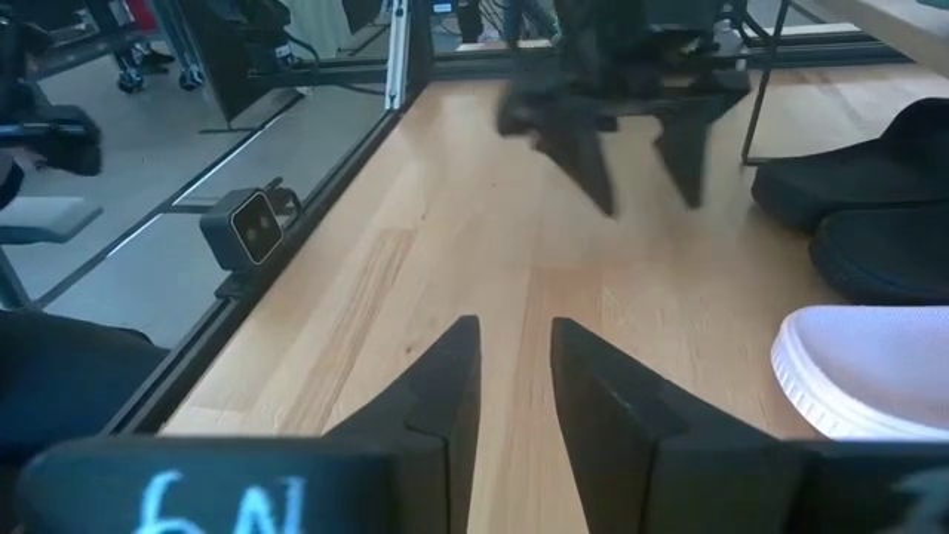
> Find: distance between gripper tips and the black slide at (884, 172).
Around 35.1 centimeters to the black slide at (884, 172).
